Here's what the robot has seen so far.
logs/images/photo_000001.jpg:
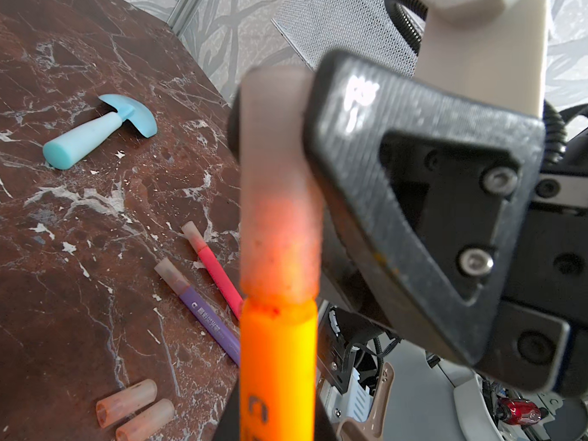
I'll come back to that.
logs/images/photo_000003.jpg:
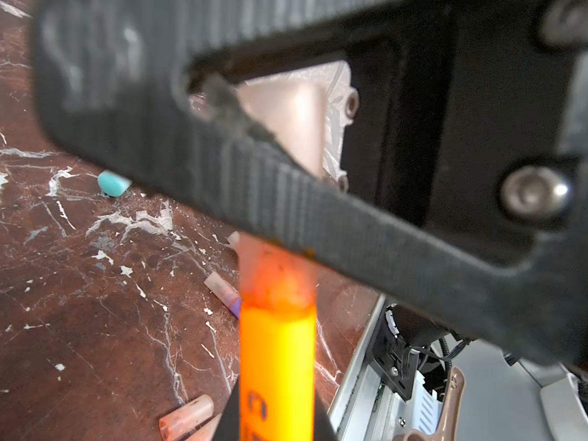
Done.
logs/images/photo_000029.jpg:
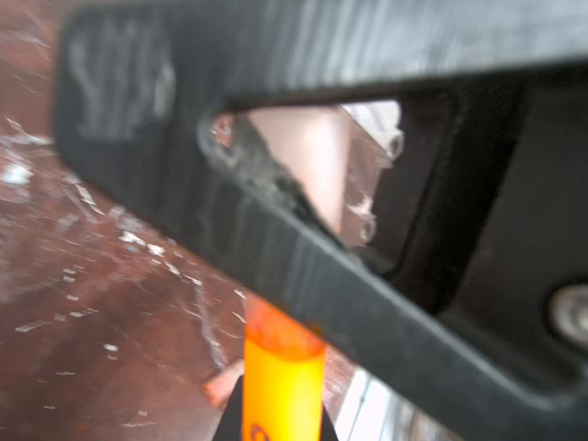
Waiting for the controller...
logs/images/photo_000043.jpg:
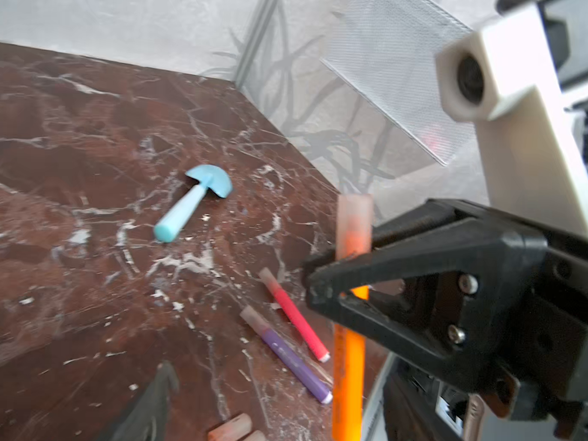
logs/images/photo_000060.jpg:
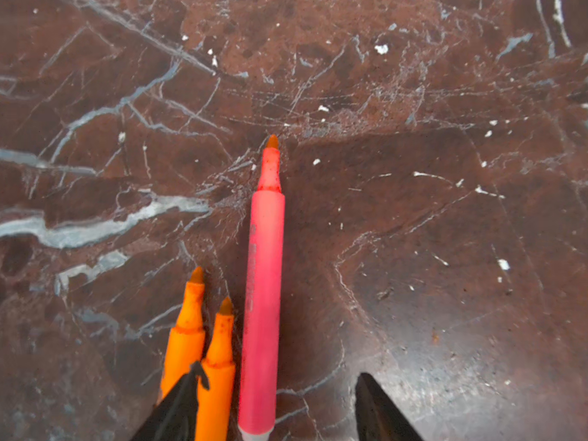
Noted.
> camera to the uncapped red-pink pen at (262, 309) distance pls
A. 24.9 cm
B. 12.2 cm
B
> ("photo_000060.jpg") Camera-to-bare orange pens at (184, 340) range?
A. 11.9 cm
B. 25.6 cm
A
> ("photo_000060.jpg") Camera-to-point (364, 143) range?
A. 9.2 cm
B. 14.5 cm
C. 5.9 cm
B
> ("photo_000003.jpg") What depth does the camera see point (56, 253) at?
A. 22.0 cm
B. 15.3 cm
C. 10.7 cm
A
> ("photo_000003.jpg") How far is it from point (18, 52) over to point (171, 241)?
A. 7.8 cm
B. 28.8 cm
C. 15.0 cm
B
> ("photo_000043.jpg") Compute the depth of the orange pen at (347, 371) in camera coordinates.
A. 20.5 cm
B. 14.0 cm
B
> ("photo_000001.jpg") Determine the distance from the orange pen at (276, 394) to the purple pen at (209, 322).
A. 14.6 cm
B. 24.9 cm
B
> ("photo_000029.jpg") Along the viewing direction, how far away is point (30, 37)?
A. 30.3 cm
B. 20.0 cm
A
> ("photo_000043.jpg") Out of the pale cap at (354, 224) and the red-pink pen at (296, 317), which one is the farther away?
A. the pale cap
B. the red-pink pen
B
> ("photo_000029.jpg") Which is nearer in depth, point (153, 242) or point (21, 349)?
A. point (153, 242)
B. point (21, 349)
B
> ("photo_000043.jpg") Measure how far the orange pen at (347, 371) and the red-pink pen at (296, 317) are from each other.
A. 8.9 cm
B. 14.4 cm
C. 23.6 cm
C
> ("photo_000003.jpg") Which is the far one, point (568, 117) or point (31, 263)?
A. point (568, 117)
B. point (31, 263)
B
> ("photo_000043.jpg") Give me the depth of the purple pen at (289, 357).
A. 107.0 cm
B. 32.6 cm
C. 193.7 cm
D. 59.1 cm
B
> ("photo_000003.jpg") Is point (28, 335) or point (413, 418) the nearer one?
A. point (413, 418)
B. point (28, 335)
B
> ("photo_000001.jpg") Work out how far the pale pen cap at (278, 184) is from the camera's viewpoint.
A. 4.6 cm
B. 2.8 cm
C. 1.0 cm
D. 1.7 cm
A
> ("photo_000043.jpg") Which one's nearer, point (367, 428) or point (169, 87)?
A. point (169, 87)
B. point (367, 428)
B
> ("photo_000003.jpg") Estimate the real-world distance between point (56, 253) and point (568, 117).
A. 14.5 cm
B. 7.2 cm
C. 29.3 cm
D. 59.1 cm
C
